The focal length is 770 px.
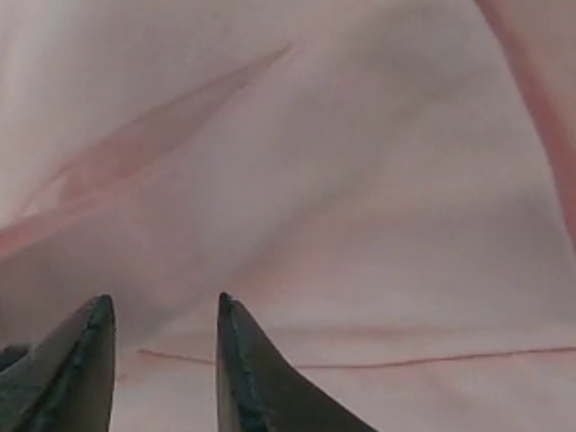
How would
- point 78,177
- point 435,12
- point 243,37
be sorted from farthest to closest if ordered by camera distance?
point 78,177
point 243,37
point 435,12

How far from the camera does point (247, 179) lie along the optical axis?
8.41 inches

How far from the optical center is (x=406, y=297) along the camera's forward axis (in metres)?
0.211

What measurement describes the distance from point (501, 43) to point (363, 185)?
0.049 m

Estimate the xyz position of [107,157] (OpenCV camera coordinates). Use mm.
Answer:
(-56, -18, 233)

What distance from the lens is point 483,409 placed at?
0.210 metres

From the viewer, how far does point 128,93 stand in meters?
0.228

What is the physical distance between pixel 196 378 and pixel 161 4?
4.55 inches

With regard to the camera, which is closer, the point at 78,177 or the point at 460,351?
the point at 460,351

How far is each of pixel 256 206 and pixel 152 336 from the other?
0.182 feet

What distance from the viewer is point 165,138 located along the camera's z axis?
0.734ft

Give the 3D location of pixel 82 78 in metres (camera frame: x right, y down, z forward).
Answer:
(-0.064, -0.043, 0.233)

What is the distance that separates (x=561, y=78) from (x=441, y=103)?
0.028 metres

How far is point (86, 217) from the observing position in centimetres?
22.4

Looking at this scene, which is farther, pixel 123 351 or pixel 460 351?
pixel 123 351

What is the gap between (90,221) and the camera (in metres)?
0.224

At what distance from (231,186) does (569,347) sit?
9.6 centimetres

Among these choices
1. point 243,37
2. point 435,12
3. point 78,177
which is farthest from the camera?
point 78,177

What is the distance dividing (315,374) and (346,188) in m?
0.057

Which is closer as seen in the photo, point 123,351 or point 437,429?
point 437,429

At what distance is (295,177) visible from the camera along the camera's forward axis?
210mm

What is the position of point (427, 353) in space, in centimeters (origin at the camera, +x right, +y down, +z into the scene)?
(3.7, 3.7, 21.2)

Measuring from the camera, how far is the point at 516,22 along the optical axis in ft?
0.615
